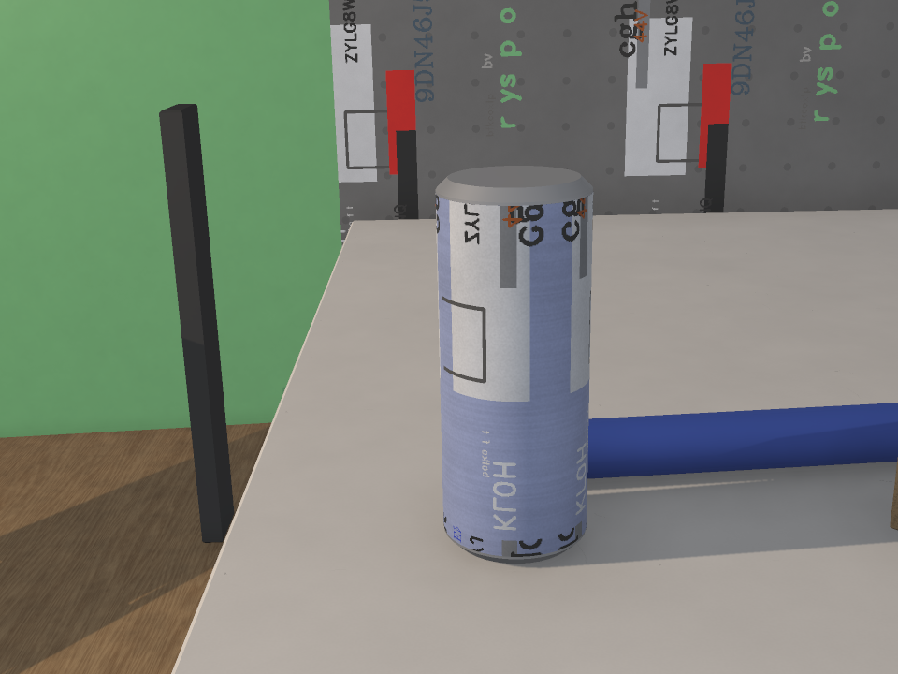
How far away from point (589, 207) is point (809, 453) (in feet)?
0.522

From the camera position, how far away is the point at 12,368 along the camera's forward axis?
2873 millimetres

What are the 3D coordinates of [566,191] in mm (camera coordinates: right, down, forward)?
(38, -47, 345)

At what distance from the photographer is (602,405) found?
52.5 cm

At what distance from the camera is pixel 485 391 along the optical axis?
361mm

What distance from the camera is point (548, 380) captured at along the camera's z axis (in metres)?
0.359

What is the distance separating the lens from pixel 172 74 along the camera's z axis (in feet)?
8.813

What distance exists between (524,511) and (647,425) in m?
0.089

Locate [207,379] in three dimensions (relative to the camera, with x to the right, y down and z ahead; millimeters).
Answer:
(-498, 88, 2223)

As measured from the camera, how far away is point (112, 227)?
109.68 inches

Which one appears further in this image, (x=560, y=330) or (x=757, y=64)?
(x=757, y=64)

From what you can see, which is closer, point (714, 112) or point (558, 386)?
point (558, 386)

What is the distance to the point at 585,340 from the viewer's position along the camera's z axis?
0.367m

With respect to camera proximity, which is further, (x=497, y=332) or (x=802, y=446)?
(x=802, y=446)

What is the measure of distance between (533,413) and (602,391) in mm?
189

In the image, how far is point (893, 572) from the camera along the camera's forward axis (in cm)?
37.2

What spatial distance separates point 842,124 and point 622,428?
613mm

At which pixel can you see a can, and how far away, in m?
[514,358], 0.355 m
